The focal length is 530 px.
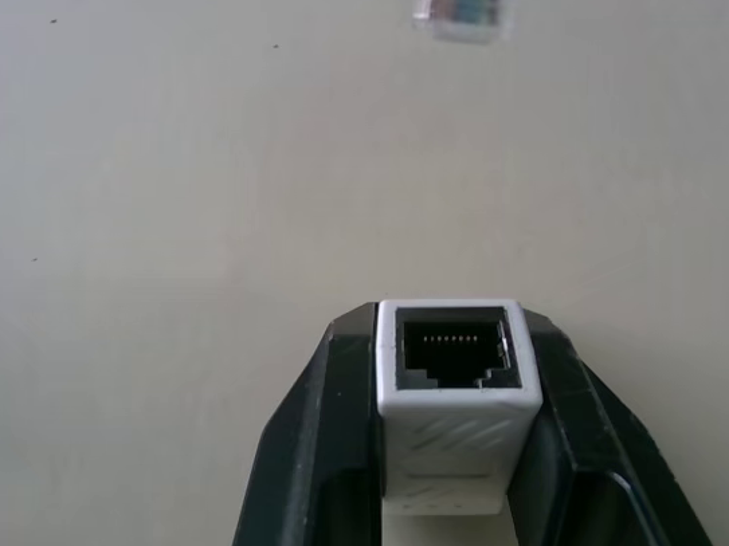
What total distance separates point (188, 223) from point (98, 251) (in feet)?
0.067

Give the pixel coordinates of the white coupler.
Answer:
[455,373]

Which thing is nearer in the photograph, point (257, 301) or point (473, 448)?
point (473, 448)

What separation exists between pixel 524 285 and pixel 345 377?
2.26 inches

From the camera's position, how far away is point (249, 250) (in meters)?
0.120

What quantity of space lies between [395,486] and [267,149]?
0.091 m

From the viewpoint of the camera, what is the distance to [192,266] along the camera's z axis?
0.118 meters

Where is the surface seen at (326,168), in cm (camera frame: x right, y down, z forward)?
(-0.9, -2.6, 13.2)

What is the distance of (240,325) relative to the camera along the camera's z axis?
0.110 meters

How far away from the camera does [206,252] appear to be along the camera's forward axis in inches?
4.72

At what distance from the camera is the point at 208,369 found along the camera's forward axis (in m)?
0.105

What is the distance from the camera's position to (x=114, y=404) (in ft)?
0.335

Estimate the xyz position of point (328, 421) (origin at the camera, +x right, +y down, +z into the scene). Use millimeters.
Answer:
(-4, 18, 63)

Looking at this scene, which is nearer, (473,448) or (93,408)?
(473,448)

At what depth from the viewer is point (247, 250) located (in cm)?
12.0

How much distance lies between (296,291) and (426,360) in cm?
4.3

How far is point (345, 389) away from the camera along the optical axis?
68 millimetres

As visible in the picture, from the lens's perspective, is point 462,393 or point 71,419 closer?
point 462,393
